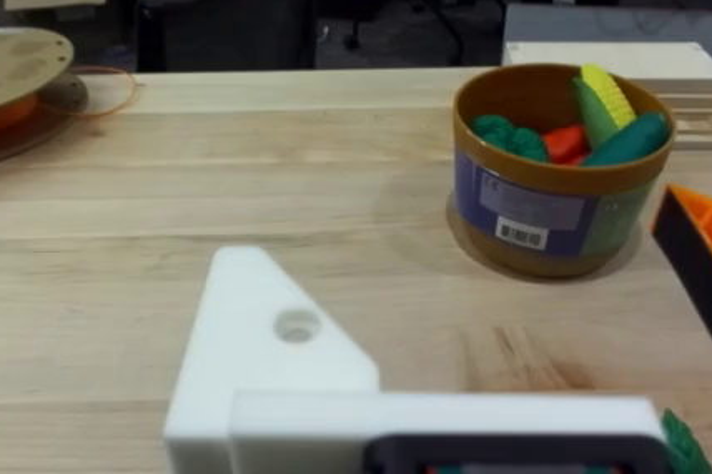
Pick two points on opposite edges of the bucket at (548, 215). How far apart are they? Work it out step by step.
Physical size: about 12.1 cm
Edge pixels: (454, 171), (659, 171)
Apparent size = 659 - 454 = 205 px
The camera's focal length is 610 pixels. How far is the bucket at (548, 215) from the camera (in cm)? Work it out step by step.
Distance = focal length * physical size / apparent size = 610 * 12.1 / 205 = 36.0 cm
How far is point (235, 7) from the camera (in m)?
1.00
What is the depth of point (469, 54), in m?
2.66
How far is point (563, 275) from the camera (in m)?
0.40
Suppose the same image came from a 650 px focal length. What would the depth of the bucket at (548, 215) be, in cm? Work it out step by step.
Distance = focal length * physical size / apparent size = 650 * 12.1 / 205 = 38.4 cm
